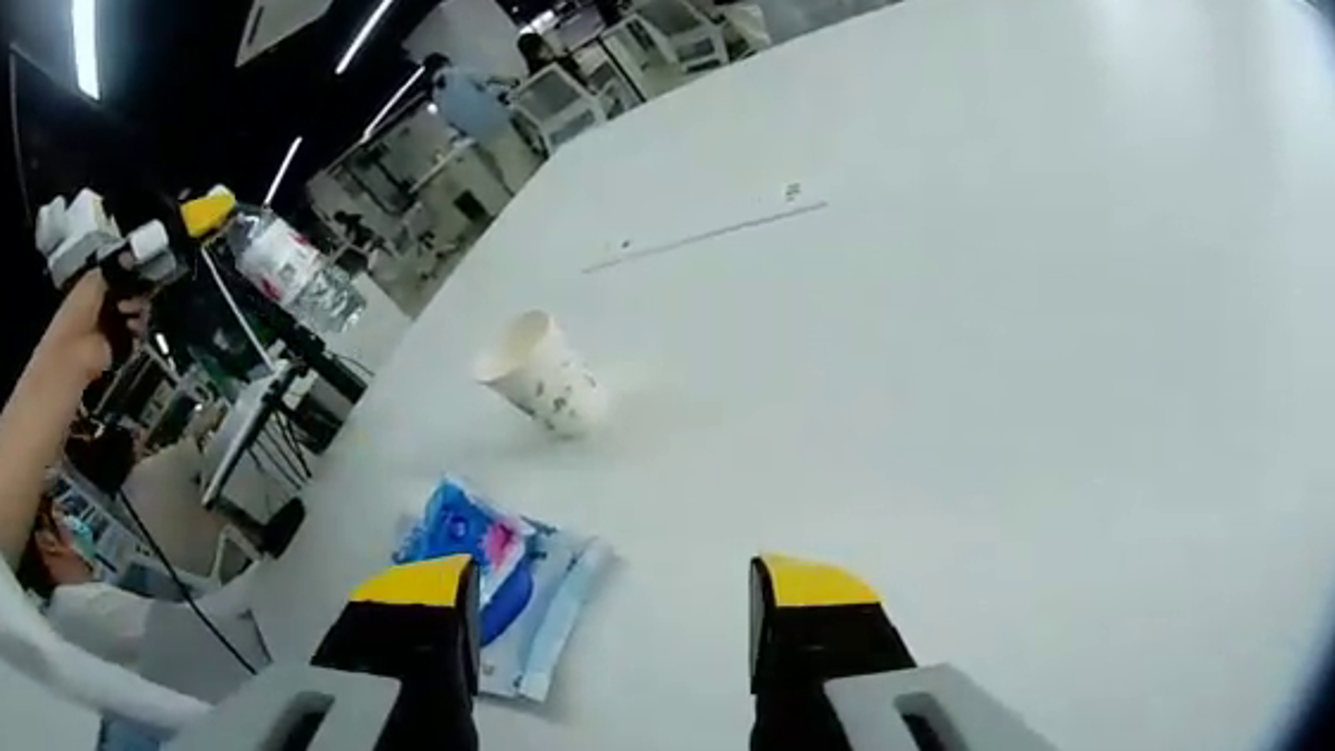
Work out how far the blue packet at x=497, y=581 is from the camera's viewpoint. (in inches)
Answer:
11.2 in
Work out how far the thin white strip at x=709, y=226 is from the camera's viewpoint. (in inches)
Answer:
18.5 in
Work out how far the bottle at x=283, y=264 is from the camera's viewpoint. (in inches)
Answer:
13.8 in
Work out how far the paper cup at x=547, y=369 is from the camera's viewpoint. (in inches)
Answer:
13.2 in
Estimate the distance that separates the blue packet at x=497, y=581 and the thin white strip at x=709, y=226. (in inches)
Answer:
14.2 in
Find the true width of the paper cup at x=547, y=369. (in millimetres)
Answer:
57 mm
